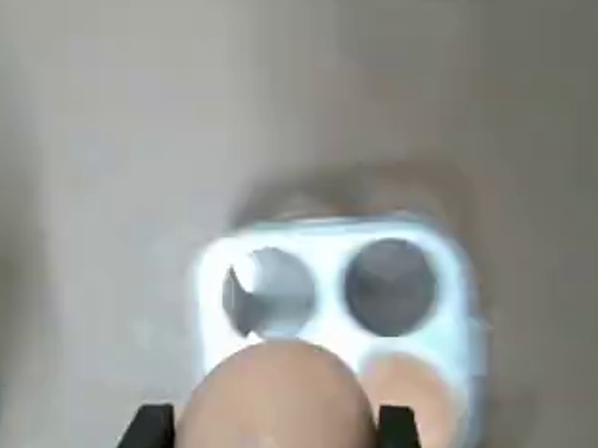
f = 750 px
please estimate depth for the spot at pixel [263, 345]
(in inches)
Its depth is about 6.2 inches.
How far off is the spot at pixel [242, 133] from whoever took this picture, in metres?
It's 0.307 metres away.
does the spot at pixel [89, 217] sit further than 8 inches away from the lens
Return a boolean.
True
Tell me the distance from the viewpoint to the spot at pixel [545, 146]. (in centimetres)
29.8 centimetres, roughly.
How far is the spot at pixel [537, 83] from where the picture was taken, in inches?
11.5 inches.
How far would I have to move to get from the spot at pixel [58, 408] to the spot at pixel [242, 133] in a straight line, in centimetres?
Somewhere around 15.1 centimetres.
